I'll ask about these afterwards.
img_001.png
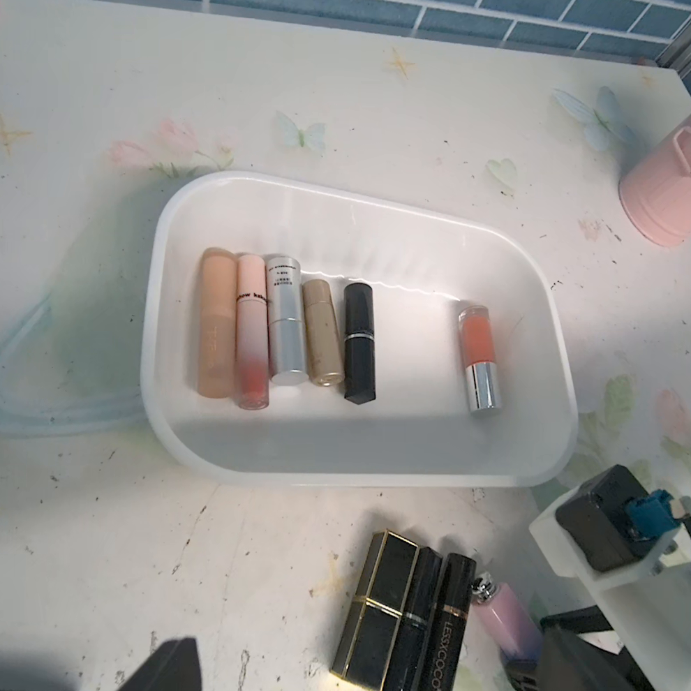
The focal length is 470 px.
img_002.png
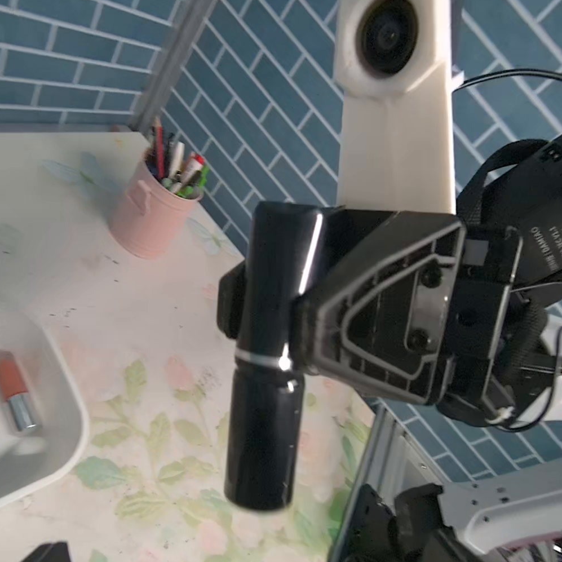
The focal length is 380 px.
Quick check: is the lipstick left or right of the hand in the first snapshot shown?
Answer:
right
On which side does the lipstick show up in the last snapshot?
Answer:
left
